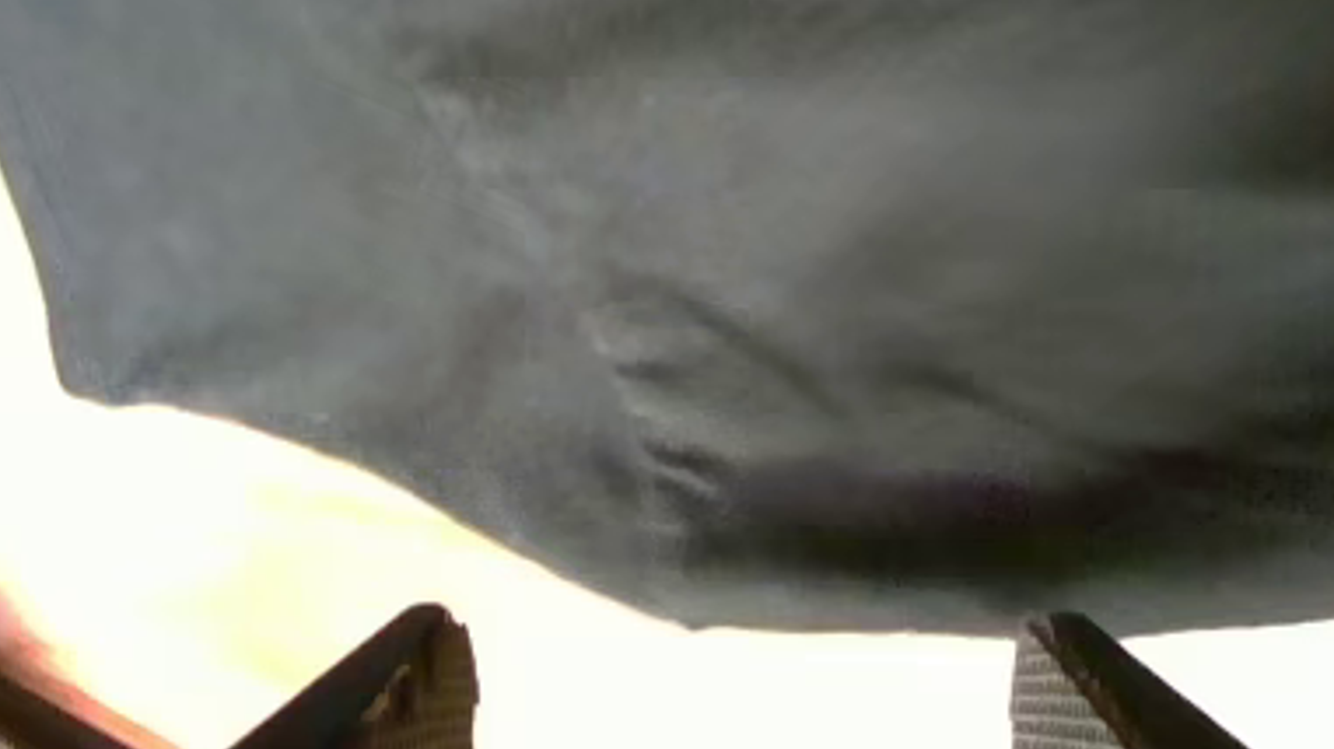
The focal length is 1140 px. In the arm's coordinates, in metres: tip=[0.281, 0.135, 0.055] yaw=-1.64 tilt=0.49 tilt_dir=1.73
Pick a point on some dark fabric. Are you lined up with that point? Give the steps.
Dark fabric: at (985, 124)
Going straight down, the gripper lands at: (977, 297)
Offset right in the image: about -0.002 m
Offset up in the image: about 0.023 m
Image right, in the arm's axes = (cos(yaw), sin(yaw)) = (cos(-1.64), sin(-1.64)) = (-0.069, -0.998)
Image up, in the arm's axes = (-sin(yaw), cos(yaw)) = (0.998, -0.069)
Move = offset right * image right + offset up * image up = -0.002 * (-0.069, -0.998) + 0.023 * (0.998, -0.069) = (0.023, 0.000) m
Target = tip + move = (0.281, 0.135) + (0.023, 0.000) = (0.304, 0.135) m
Length of the move = sqrt(0.023^2 + 0.000^2) = 0.023 m
Lined up (within 0.02 m)? 0.023 >= 0.02, so no
